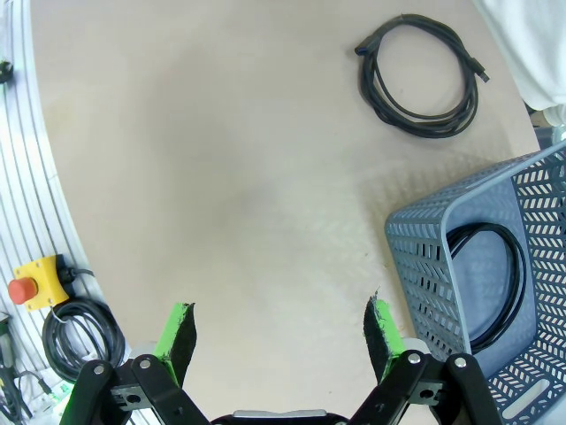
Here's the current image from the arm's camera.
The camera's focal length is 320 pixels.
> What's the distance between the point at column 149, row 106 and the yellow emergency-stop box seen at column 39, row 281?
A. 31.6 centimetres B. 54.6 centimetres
A
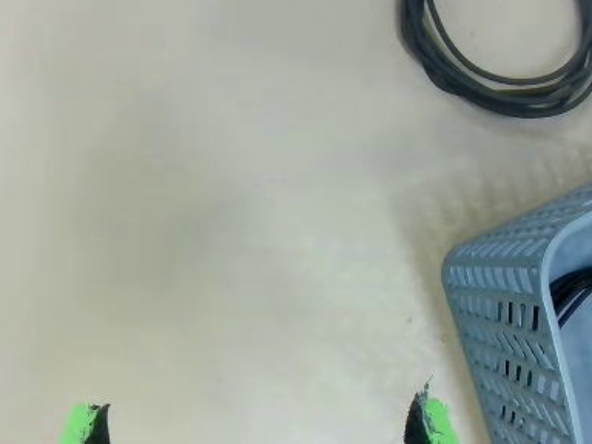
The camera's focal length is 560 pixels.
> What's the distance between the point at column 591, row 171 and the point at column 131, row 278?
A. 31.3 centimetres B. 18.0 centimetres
A
